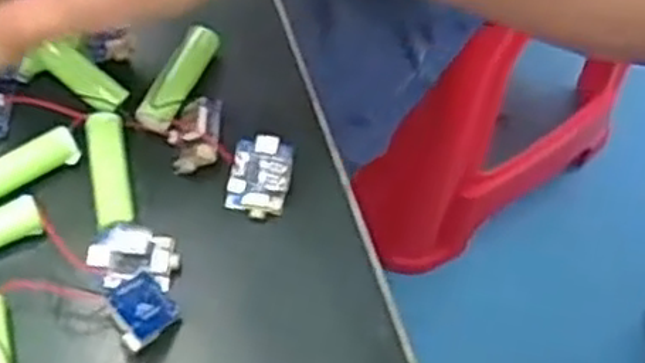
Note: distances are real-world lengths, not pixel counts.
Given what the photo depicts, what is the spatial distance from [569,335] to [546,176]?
0.208 meters

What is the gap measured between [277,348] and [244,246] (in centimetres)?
4.2

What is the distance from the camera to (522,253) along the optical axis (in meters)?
1.198

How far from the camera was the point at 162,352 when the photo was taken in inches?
12.94

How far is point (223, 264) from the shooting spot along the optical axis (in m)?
0.347

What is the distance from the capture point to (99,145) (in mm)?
360

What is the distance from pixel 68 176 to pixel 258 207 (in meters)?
0.078

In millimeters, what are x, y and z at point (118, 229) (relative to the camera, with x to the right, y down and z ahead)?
(-78, 18, 342)

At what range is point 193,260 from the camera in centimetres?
34.5

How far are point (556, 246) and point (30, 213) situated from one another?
0.940 m

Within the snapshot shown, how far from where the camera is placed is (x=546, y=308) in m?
1.200

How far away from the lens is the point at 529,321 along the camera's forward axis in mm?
1202

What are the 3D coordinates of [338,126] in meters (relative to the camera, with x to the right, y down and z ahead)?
(0.010, -0.040, 0.686)

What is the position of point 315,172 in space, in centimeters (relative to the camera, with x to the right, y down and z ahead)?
(-0.4, -0.4, 36.4)

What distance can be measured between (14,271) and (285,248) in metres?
0.105

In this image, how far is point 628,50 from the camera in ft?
1.283

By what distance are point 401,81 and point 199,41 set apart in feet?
1.029

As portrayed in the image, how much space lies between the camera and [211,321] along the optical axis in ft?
1.107
